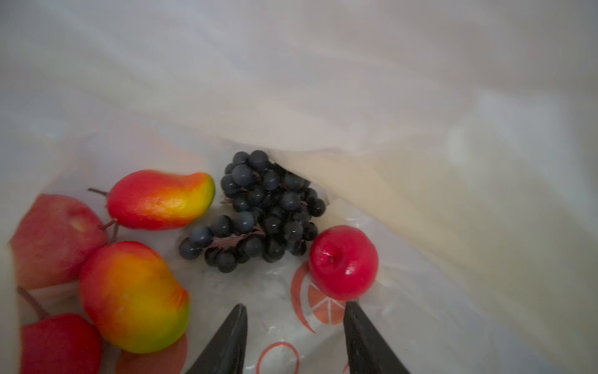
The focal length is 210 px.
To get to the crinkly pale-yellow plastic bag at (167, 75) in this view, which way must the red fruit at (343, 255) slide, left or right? left
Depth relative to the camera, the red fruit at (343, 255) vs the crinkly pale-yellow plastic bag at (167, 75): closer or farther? closer
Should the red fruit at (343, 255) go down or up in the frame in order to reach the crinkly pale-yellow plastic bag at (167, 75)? up
